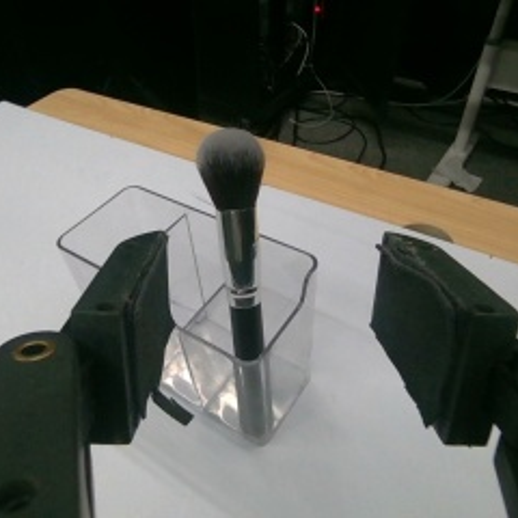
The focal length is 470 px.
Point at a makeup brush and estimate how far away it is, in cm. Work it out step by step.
Pixel: (229, 156)
Opposite edges: (230, 128), (237, 410)
Span in the image = sqrt((237 - 230)^2 + (410 - 128)^2) = 282 px
True span ≈ 13.9 cm
Depth = focal length * true span / span in the image = 470 * 13.9 / 282 = 23.2 cm
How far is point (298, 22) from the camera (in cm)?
176.9
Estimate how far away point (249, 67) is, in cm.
155.8
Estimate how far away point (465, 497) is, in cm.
23.9
